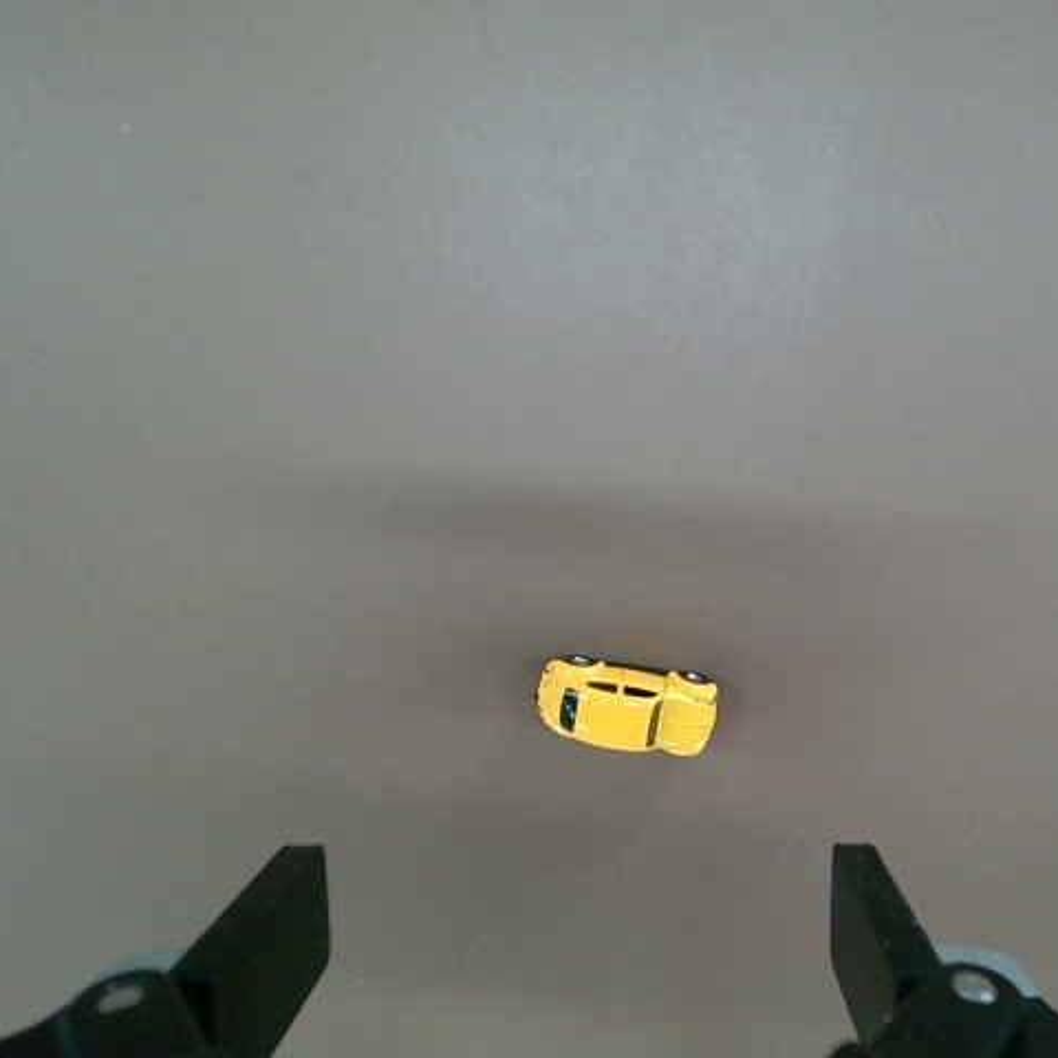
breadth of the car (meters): 0.05
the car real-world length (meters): 0.10
